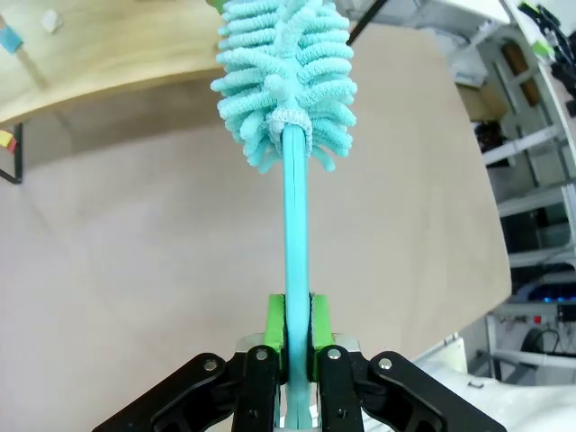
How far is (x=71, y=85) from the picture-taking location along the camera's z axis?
227 millimetres

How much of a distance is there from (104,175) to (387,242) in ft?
1.372

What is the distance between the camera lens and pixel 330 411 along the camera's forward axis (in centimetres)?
7.8

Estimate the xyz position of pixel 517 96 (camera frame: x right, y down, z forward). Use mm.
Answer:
(1933, -1072, 2180)

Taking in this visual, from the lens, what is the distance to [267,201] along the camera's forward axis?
44.0 cm

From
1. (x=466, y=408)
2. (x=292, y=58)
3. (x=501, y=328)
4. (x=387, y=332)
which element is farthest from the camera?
(x=501, y=328)

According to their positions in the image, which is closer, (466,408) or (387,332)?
(466,408)

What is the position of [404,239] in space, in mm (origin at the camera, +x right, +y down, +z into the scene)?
(180, 29, 502)

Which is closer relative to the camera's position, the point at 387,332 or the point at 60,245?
the point at 60,245

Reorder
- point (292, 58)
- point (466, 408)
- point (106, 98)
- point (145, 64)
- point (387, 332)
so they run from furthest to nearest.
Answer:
1. point (387, 332)
2. point (106, 98)
3. point (145, 64)
4. point (292, 58)
5. point (466, 408)

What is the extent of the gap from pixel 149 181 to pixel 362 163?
31.3cm

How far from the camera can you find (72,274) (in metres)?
0.344

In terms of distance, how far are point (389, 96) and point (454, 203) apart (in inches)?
8.97

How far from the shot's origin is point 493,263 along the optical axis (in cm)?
56.9

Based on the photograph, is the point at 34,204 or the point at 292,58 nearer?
the point at 292,58

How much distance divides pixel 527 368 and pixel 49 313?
6.550 feet

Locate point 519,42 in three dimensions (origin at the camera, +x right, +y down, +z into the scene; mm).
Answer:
(2000, -1575, 2051)

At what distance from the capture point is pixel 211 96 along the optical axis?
436 millimetres

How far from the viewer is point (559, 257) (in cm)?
123.0

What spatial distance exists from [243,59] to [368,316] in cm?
41.5

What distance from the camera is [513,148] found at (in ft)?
5.243

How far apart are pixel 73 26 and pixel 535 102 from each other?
3.192m

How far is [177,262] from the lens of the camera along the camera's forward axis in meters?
0.391
